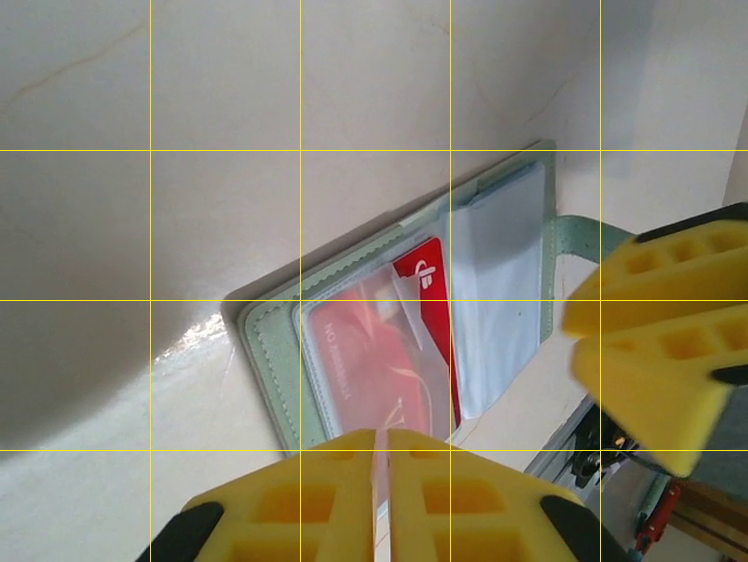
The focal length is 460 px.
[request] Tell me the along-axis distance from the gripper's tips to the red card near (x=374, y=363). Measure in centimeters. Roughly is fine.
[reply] 5 cm
